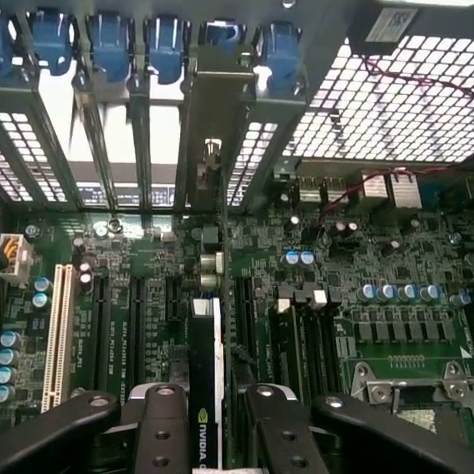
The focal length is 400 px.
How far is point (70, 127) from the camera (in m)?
0.167
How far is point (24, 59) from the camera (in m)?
0.143
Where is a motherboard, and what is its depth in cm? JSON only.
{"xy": [371, 295], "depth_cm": 23.0}
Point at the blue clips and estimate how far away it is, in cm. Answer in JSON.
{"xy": [112, 39], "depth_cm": 13.4}
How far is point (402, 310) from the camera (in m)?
0.237
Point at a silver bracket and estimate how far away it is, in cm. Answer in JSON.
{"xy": [216, 114], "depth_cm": 15.8}
